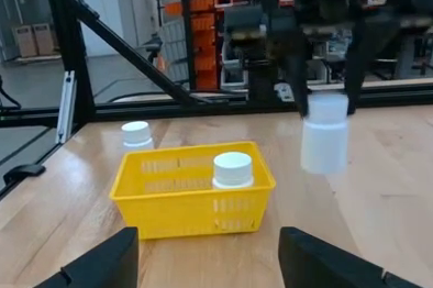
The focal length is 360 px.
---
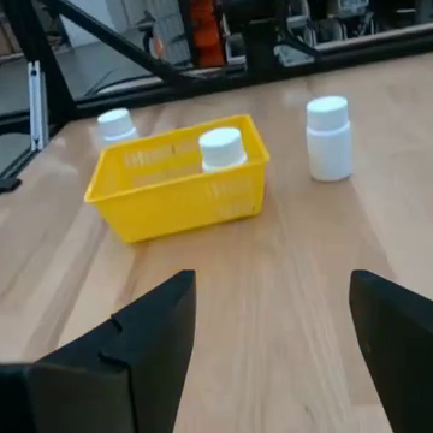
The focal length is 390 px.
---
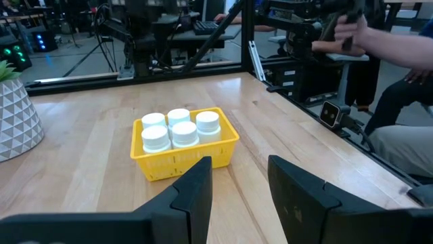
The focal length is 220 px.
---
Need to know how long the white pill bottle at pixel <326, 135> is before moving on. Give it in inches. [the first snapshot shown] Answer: 3.0 inches.
